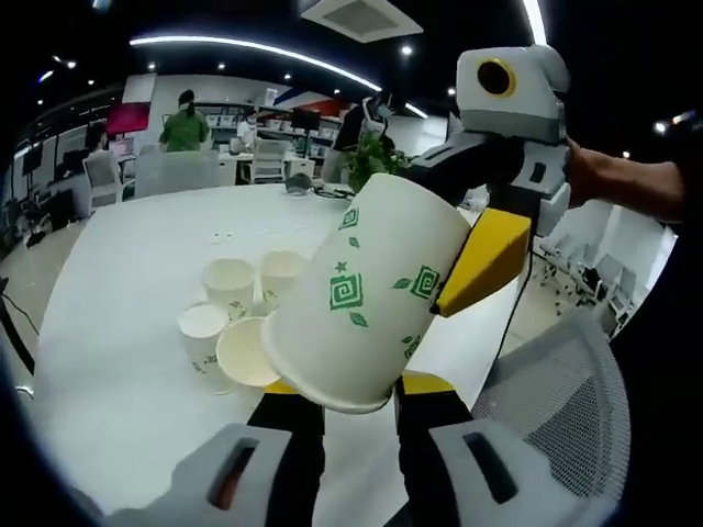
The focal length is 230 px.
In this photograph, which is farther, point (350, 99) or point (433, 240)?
point (350, 99)

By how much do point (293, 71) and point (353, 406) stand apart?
17.788 ft

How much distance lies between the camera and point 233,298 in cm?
23.6

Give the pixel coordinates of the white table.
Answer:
[121,275]

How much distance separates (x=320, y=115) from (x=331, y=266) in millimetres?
4352

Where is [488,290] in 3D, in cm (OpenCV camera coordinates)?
(4.7, 1.0, 7.4)

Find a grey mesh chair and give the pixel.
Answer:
[560, 395]

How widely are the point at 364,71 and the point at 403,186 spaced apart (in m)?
5.119

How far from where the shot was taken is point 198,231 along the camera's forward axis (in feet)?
1.692

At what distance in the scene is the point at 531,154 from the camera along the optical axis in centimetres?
9.6

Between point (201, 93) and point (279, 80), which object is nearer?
point (201, 93)

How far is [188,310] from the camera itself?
7.33 inches

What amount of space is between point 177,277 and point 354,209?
42.5cm

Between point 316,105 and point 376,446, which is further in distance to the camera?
point 316,105

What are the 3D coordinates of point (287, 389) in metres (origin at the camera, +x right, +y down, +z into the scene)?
(-0.030, 0.053, 0.086)

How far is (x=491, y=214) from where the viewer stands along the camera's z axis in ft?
0.254

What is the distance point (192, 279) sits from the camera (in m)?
0.350

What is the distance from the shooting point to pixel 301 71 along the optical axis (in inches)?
138.72

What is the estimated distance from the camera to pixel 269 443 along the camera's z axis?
0.051m
